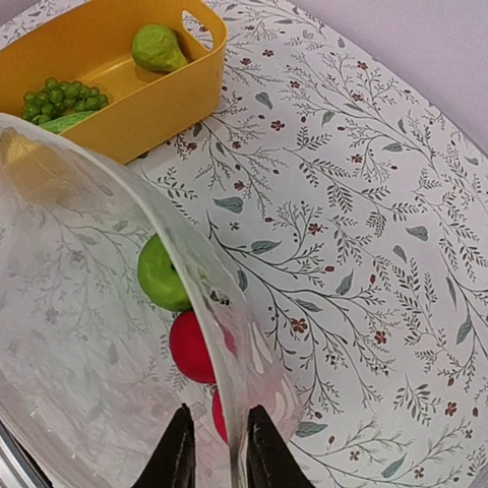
[request] Of left or right, which half of the picture lacks the green pear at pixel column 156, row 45?
[reply] right
[request] Suppose a robot must pull the green pear, not push it, so it lines up with the image centre. Which side of the green pear should the gripper hold, right or left?
[reply] right
[request] Suppose the image were accidentally flipped top-to-bottom. On which side of centre would the green round fruit at pixel column 160, row 282 then be, left or right?
[reply] left
